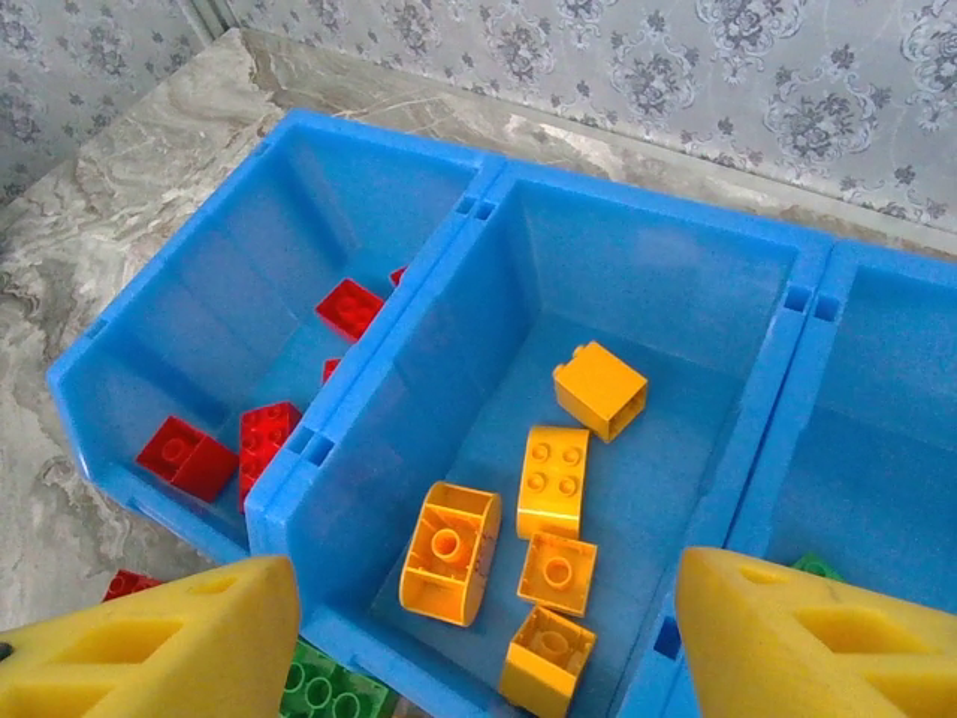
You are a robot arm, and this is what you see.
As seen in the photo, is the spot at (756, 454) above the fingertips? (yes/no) yes
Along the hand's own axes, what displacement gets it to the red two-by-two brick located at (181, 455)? 17.0cm to the left / 11.7cm down / 20.6cm forward
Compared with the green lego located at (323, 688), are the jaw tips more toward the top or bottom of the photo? top
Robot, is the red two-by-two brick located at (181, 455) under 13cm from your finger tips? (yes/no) no
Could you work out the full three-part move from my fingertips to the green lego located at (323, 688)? 7.6cm to the left / 19.0cm down / 11.5cm forward
